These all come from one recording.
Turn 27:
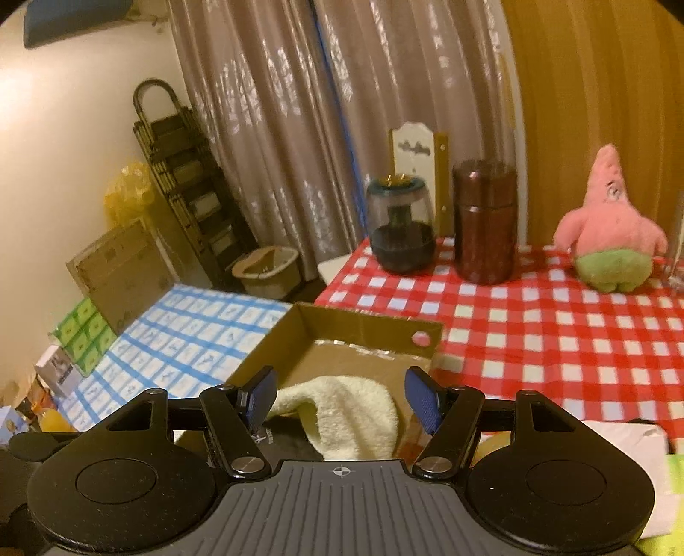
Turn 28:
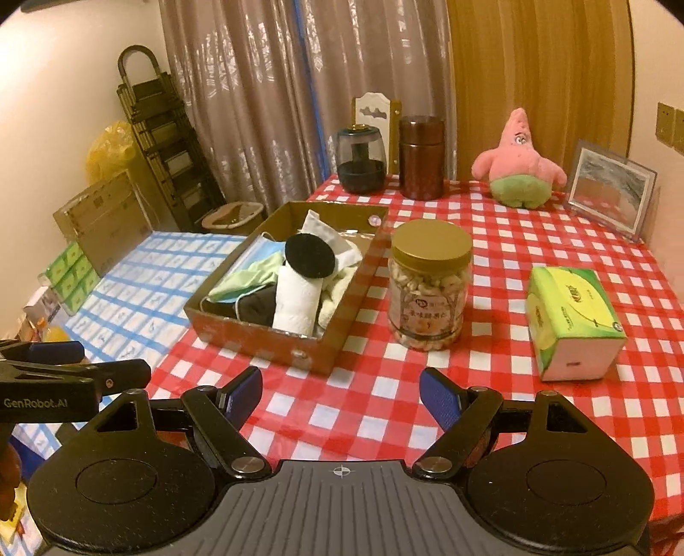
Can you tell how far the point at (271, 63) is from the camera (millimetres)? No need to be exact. About 1450 mm from the camera.
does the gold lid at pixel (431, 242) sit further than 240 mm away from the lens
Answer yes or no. yes
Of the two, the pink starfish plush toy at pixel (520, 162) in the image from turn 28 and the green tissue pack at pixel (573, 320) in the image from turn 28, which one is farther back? The farther one is the pink starfish plush toy.
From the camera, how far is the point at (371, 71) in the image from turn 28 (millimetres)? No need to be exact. Its depth is about 1338 mm.
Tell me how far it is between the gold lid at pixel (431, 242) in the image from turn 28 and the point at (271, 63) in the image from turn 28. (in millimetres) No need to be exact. Approximately 1770 mm.
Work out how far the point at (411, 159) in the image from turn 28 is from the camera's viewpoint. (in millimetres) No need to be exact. The depth is 667 mm.
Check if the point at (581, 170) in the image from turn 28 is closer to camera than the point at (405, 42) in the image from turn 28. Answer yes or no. yes
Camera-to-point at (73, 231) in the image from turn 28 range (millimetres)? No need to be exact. 1072 mm or so.
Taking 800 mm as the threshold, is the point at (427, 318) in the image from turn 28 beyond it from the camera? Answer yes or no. no
